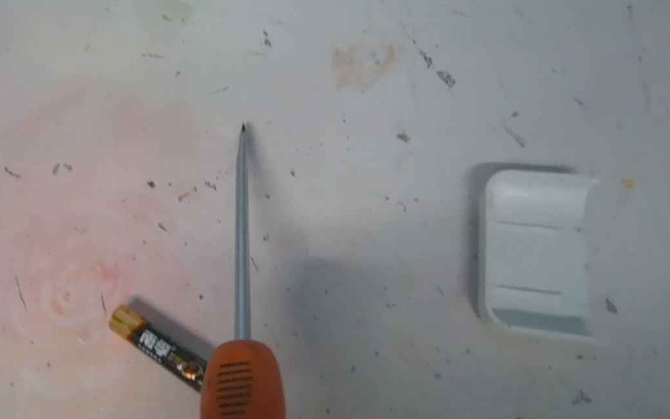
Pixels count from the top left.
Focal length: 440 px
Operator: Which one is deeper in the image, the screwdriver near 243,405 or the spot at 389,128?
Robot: The spot at 389,128
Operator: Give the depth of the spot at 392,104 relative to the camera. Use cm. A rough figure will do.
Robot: 20 centimeters
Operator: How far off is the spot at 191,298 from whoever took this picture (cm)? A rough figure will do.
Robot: 16 centimeters
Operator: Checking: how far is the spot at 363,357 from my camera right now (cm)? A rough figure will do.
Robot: 16 centimeters
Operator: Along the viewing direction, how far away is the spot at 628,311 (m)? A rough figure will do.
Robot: 0.17 meters
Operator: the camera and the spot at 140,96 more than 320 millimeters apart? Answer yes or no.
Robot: No
